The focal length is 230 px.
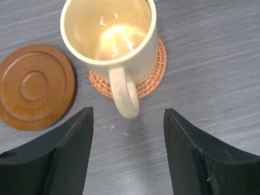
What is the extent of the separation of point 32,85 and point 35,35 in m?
0.071

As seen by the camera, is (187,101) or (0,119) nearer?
(187,101)

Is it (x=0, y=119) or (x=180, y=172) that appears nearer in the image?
(x=180, y=172)

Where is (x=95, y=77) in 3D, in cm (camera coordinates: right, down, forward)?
(-4.3, -2.4, 27.9)

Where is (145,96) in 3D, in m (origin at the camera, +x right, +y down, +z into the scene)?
(0.018, -0.002, 0.268)

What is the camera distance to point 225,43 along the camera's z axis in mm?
269

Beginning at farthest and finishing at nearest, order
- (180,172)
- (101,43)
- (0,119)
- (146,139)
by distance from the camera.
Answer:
(0,119) > (146,139) > (101,43) > (180,172)

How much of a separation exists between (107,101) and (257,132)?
17.2 centimetres

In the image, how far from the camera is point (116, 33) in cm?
23.7

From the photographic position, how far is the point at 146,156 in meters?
0.261

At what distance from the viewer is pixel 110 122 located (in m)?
0.273

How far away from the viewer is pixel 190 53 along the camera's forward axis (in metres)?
0.273

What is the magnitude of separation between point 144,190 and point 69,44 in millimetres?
174

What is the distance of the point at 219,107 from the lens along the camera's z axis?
0.259 m

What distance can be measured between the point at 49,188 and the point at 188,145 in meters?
0.049

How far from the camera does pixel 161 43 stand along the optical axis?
0.274 m

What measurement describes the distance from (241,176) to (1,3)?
37.5 centimetres

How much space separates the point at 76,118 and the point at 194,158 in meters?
0.066

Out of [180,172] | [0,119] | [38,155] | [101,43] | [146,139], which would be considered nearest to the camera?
[38,155]

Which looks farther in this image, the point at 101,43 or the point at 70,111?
the point at 70,111

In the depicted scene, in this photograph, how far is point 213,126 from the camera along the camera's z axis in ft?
0.843

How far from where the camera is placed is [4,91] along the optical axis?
28.5cm

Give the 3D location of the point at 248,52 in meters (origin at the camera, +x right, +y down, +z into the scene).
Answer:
(0.139, -0.053, 0.264)
